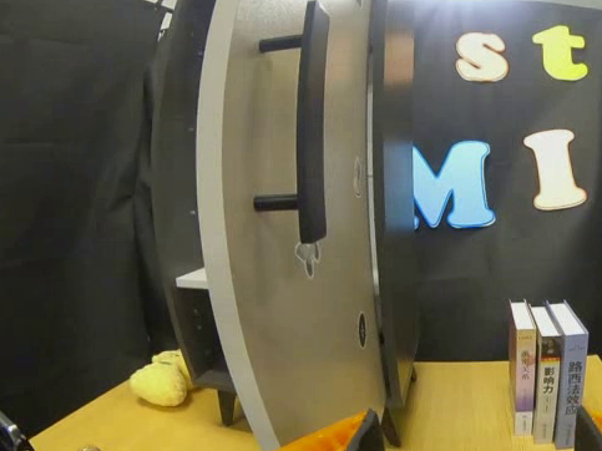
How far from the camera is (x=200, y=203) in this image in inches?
6.83

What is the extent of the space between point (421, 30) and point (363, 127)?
0.84 metres

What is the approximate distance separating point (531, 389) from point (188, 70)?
72.3 cm

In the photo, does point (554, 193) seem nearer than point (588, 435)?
No

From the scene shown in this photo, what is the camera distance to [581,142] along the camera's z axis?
2.848 feet

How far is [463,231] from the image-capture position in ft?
3.20

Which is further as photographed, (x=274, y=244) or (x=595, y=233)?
(x=595, y=233)

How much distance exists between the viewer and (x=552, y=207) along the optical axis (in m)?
0.89

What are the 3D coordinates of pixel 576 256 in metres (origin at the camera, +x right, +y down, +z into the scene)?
(0.697, 0.090, 0.846)

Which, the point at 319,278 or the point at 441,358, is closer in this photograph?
the point at 319,278

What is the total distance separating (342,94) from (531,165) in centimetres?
79.3

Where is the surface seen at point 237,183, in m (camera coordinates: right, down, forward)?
(-0.030, -0.021, 0.182)

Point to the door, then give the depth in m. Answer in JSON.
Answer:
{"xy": [261, 191], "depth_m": 0.207}

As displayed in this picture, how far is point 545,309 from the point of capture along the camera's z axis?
0.51 meters

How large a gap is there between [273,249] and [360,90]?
0.30 m

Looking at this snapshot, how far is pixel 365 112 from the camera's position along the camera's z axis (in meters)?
0.47

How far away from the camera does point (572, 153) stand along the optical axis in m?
0.88

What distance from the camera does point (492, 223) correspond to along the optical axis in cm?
94.6
